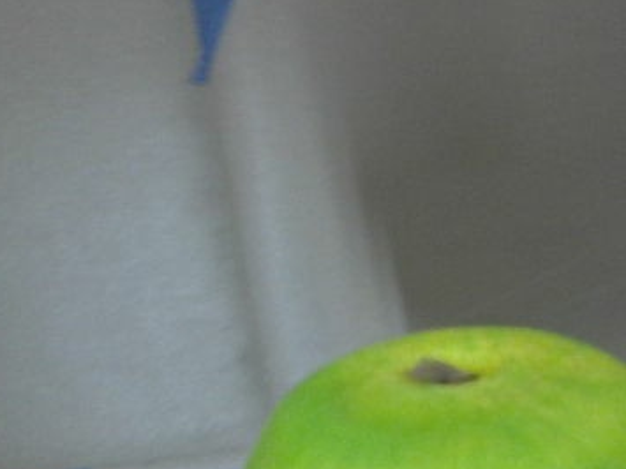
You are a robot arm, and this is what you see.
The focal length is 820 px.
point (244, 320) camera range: 0.207 m
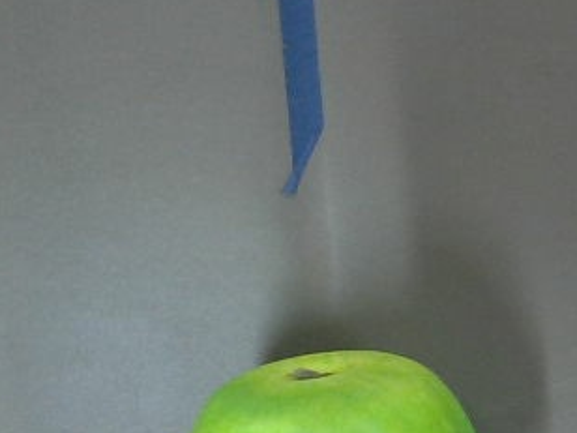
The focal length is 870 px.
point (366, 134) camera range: 0.246 m
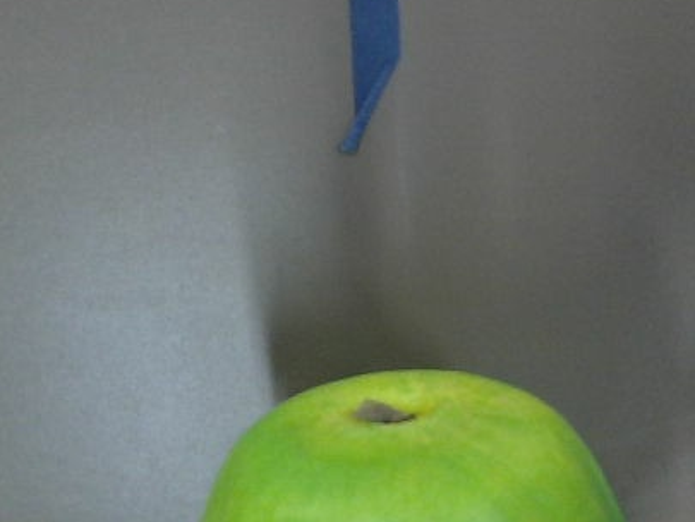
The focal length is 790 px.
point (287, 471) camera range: 0.143 m
